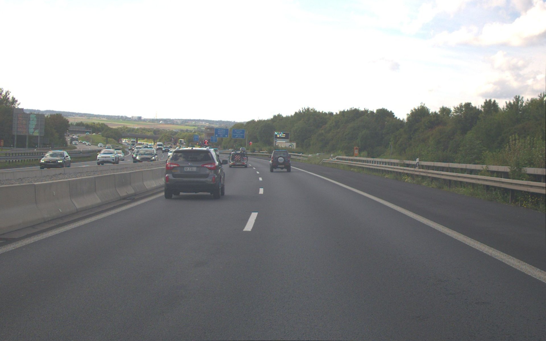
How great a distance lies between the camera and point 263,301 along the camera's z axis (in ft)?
33.1

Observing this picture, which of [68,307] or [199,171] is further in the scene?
[199,171]

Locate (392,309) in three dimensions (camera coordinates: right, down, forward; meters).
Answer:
(1.19, 1.38, 9.52)

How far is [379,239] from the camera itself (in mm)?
17081

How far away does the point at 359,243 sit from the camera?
16.4 m

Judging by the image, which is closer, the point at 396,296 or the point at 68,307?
the point at 68,307

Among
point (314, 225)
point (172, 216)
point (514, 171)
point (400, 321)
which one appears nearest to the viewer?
point (400, 321)

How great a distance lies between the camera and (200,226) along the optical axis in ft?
65.9

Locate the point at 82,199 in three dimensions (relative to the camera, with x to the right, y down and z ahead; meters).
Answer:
(-4.91, 0.84, 25.31)

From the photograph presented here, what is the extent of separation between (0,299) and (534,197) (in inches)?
943

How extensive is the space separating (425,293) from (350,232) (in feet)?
26.6

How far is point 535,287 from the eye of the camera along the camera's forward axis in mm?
10996

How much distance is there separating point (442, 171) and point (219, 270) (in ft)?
117

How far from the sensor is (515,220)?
73.0 ft

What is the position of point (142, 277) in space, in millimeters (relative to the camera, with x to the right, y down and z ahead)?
(-1568, 1338, 11857)

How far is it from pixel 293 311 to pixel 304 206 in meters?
18.2

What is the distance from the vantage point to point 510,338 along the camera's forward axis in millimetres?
8134

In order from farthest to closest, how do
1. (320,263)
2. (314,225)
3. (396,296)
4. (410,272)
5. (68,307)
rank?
(314,225), (320,263), (410,272), (396,296), (68,307)

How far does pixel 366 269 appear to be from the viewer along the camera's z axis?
12.9m

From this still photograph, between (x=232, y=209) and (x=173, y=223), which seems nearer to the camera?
(x=173, y=223)

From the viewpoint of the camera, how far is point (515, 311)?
9472 mm

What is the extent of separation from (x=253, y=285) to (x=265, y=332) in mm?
3174

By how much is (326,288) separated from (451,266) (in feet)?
9.29
